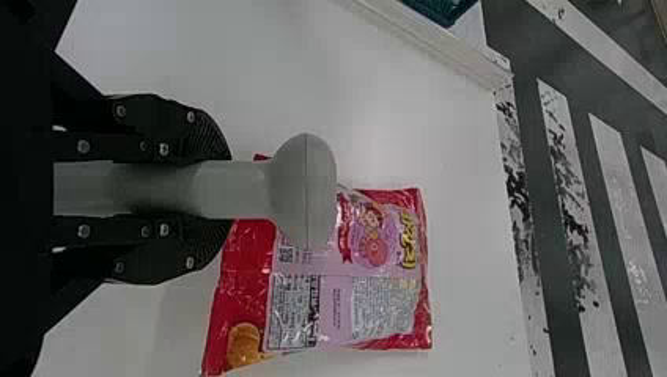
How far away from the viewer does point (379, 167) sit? 16.9 inches
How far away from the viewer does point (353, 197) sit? 13.0 inches
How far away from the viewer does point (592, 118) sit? 112.8 inches
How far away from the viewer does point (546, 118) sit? 95.1 inches
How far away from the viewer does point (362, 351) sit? 13.6 inches
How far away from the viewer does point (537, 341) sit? 65.3 inches
